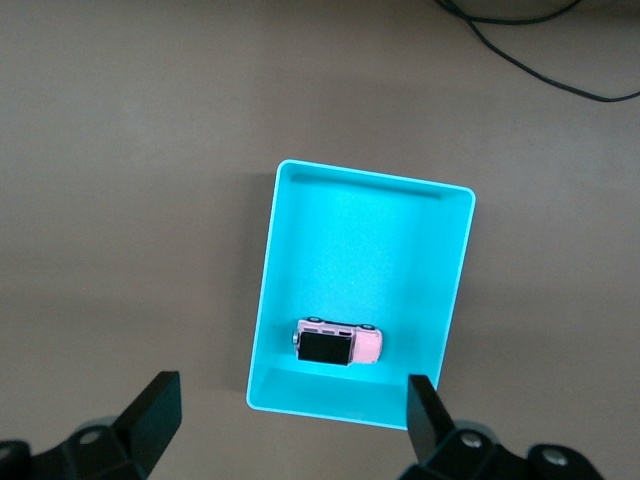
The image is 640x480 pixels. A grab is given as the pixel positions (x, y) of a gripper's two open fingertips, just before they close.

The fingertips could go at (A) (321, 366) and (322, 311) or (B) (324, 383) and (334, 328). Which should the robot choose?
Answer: A

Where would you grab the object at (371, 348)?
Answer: [[334, 366], [335, 314]]

